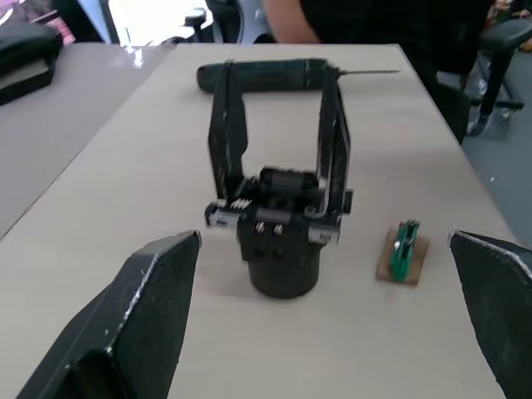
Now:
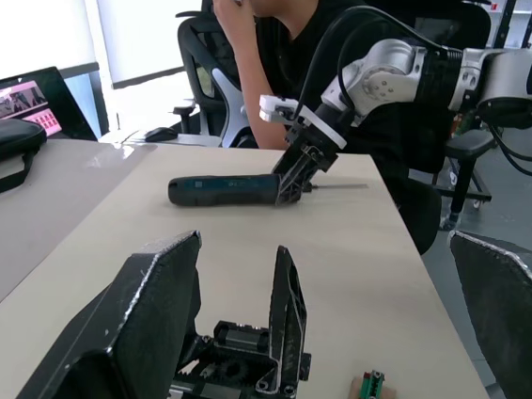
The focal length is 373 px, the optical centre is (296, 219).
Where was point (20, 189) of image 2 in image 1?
[47, 89]
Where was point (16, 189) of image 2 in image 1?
[44, 89]
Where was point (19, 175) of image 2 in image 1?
[43, 77]
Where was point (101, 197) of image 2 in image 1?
[128, 93]
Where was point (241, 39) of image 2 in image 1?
out of view
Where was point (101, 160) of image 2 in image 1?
[123, 60]
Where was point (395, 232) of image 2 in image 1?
[426, 113]
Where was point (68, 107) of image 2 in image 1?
[79, 17]
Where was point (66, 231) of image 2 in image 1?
[100, 122]
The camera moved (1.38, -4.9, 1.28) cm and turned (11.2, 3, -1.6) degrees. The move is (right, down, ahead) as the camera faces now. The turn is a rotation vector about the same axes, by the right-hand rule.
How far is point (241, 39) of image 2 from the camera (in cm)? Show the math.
In image 1: out of view, so can't triangulate
Estimated depth ≈ 77.5 cm
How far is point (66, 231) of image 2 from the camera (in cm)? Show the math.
In image 1: (100, 122)
Lens distortion: small
Corrected for the turn = (100, 122) rotated by (-11.2, -3, 1.6) degrees = (83, 190)
Disparity in y = 190 - 231 = -41 px
Pixels from centre = 190 - 219 = -29 px
Depth = (focal length × move down - pixels from centre × move ahead) / disparity = (373 × (-4.9) - (-29) × 1.28) / (-41) = (-1827.7 - (-37.12)) / (-41) = -1790.58 / (-41) = 43.7 cm
